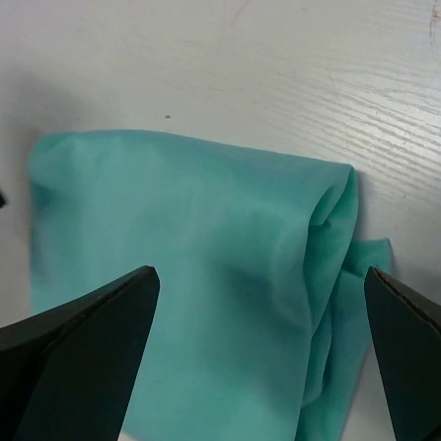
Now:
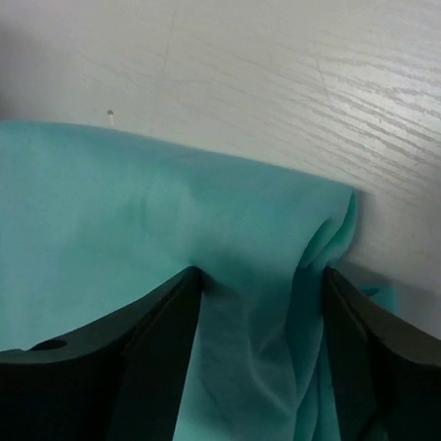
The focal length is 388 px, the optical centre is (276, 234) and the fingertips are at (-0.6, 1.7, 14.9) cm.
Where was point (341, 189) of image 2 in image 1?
[345, 164]
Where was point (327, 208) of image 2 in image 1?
[331, 177]
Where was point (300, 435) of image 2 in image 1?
[316, 354]
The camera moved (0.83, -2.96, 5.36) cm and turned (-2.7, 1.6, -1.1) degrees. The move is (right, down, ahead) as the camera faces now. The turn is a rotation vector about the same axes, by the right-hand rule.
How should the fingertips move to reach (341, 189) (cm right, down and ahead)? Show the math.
In image 1: (345, 164)
Lens distortion: small
With the camera's turn undone = (345, 164) rotated by (2.7, -1.6, 1.1) degrees = (336, 147)
Parallax in y = 147 − 189 = -42 px
Pixels from centre = 147 − 234 = -87 px
Depth = (focal length × move down − pixels from centre × move ahead) ÷ parallax = (388 × (-2.96) − (-87) × 5.36) ÷ (-42) = (-1148.48 − (-466.32)) ÷ (-42) = -682.16 ÷ (-42) = 16.2 cm
Right of the camera = (x − centre x) × depth ÷ focal length = (341 − 276) × 16.2 ÷ 388 = 2.7 cm
Down from the camera = (y − centre y) × depth ÷ focal length = (189 − 234) × 16.2 ÷ 388 = -1.9 cm
From the fingertips = (right, down, depth) − fingertips = (2.7, -1.9, 16.2) − (-0.6, 1.7, 14.9) = (3.3, -3.6, 1.3) cm
Between the fingers? no
